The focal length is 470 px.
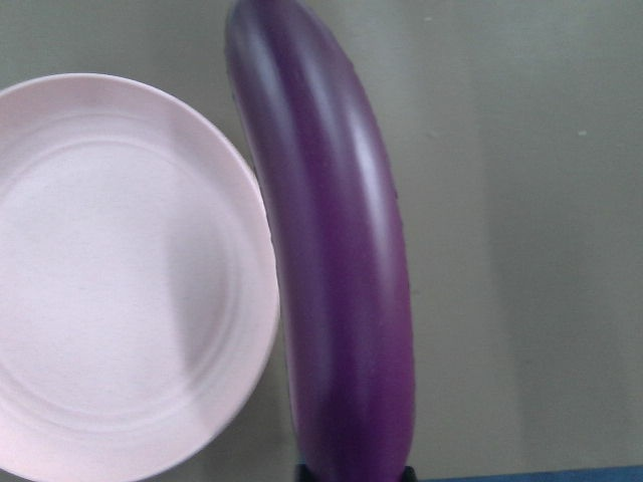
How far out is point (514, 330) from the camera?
272mm

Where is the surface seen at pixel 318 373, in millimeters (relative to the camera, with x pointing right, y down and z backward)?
(-1, 27, -96)

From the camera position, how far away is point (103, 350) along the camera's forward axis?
0.281 metres

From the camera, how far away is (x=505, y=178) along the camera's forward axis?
10.95 inches

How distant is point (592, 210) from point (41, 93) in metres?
0.333

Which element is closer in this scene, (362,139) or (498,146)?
(362,139)

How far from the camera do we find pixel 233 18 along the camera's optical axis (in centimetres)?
10.4

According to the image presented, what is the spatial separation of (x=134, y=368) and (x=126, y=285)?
0.049 m

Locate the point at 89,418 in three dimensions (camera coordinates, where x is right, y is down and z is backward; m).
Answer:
(-0.136, 0.102, -0.272)

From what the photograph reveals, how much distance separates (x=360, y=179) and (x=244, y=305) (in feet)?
0.650

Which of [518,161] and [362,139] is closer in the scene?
[362,139]

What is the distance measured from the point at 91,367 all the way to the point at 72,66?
19.1 cm

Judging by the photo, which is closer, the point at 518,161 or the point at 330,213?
the point at 330,213

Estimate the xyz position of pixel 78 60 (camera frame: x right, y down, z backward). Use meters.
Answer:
(-0.157, -0.118, -0.301)

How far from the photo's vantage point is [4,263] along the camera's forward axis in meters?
0.290

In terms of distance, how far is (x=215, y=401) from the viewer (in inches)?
10.60

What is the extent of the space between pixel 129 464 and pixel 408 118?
0.839ft

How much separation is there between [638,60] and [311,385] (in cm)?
29.7

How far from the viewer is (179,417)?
270 mm

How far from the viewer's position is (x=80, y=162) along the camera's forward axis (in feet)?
0.952

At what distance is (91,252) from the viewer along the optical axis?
0.286m
